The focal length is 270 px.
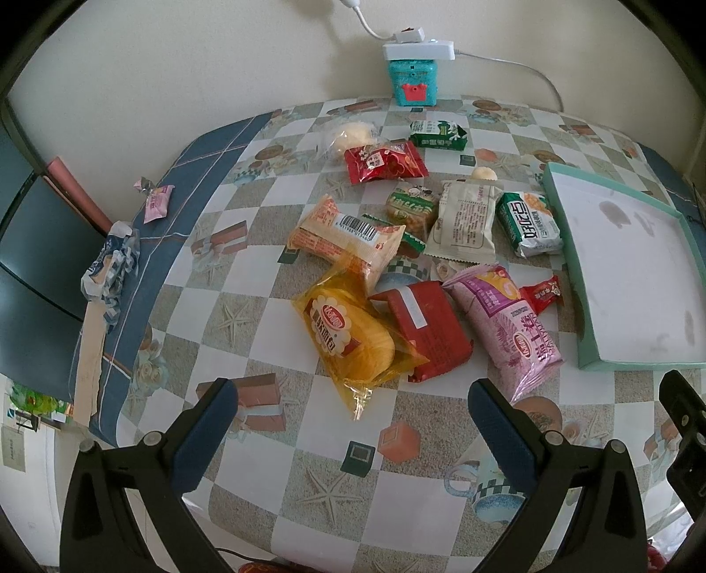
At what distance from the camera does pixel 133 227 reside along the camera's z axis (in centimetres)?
40.9

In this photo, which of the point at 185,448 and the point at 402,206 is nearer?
the point at 185,448

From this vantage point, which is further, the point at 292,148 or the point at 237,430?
the point at 292,148

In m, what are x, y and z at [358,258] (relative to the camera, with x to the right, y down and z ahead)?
(0.005, -0.035, 0.211)

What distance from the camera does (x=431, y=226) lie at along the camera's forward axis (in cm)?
23.5

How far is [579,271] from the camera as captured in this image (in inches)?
6.50

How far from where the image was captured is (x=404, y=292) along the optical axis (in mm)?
194

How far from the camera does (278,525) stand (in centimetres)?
15.4

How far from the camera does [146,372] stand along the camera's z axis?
0.811 feet

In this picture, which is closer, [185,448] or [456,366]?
[185,448]

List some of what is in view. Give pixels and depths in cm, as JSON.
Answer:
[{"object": "teal box", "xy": [414, 83], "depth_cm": 32.6}, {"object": "table", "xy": [247, 282], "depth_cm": 26.7}]

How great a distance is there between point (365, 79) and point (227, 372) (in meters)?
0.543

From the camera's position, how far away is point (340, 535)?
144mm

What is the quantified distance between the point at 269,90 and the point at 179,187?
0.286 meters

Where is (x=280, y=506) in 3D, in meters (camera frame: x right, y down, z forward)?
(-0.055, 0.158, 0.162)

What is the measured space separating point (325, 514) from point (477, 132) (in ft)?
1.569

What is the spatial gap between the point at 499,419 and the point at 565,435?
142 mm

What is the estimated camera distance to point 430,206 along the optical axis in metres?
0.233
